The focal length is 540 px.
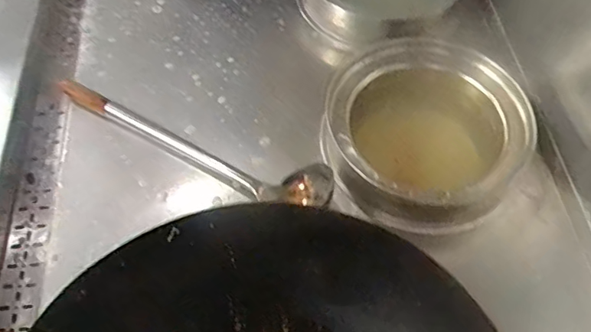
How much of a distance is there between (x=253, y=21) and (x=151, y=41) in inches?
10.21

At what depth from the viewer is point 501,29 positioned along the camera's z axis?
1014 mm

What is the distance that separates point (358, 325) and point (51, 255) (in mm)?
454

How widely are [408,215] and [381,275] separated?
0.736 feet

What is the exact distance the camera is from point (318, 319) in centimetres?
60.4

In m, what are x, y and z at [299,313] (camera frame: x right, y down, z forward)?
(0.005, 0.164, 0.605)

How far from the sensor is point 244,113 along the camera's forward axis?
0.925 metres

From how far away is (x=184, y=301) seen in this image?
57.9 centimetres

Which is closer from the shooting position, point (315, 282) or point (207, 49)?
point (315, 282)

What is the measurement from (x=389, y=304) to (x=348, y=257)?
0.067m

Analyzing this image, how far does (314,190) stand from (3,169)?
0.508 m

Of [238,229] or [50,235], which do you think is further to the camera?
[50,235]

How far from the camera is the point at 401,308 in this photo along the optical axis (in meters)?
0.585

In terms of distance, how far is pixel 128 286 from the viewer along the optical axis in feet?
1.799

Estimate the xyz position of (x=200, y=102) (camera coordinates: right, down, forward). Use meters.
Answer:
(-0.162, -0.107, 0.926)

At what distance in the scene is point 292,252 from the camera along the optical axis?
596 mm

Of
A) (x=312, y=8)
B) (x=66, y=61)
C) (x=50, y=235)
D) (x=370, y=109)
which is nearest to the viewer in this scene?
(x=50, y=235)

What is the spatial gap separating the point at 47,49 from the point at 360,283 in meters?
0.711

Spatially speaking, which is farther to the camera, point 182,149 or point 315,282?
point 182,149

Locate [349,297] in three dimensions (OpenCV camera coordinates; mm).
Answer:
(59, 144, 598)

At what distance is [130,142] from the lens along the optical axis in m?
0.881

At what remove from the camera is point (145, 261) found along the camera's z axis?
0.552 metres

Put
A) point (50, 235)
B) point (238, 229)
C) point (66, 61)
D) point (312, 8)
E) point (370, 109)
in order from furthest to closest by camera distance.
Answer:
point (312, 8)
point (66, 61)
point (370, 109)
point (50, 235)
point (238, 229)
